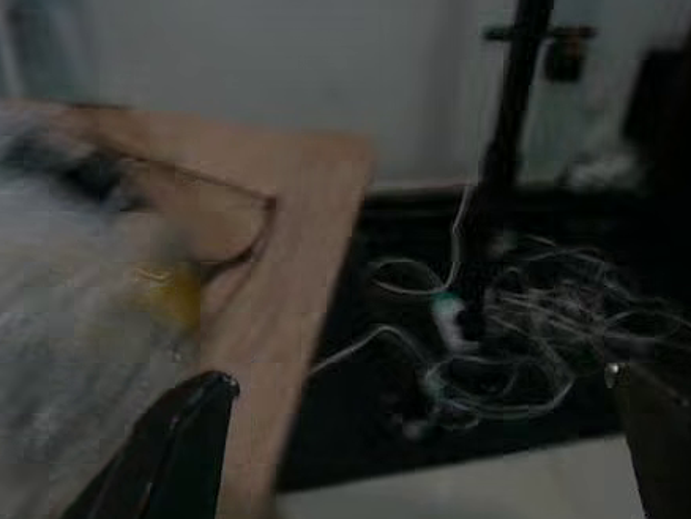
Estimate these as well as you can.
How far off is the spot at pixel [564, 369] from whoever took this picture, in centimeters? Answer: 125.7 centimeters
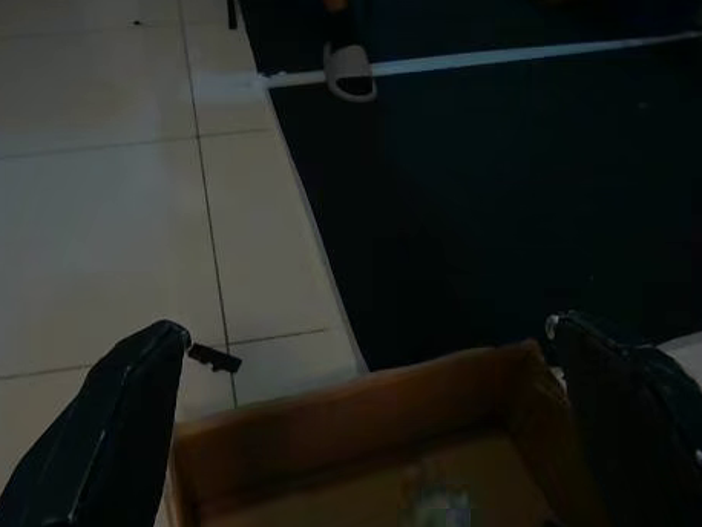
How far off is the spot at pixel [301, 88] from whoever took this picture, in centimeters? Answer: 137.6 centimeters
